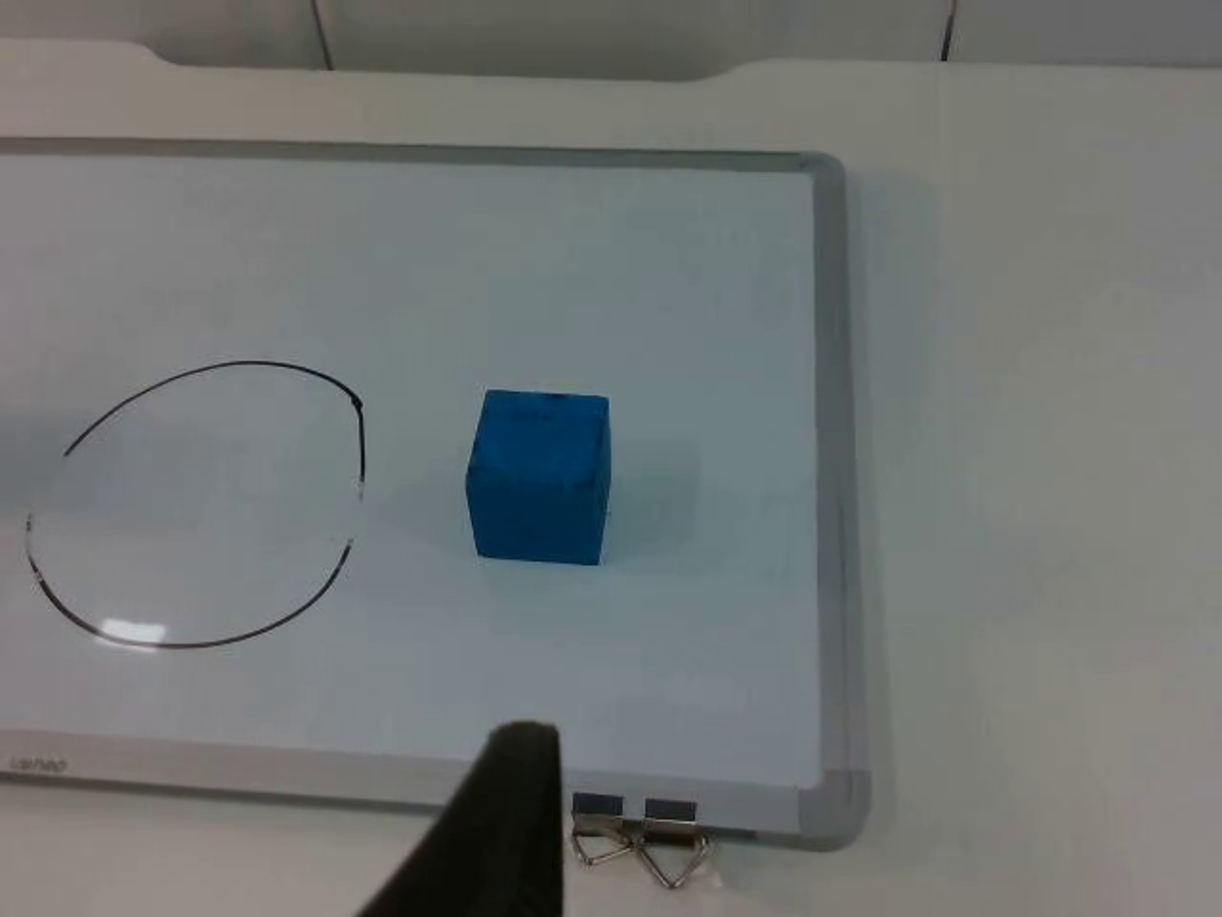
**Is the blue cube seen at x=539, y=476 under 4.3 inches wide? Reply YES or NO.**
YES

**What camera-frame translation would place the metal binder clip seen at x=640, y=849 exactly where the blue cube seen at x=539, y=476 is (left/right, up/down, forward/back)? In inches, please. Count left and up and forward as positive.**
1.5, 5.0, 1.6

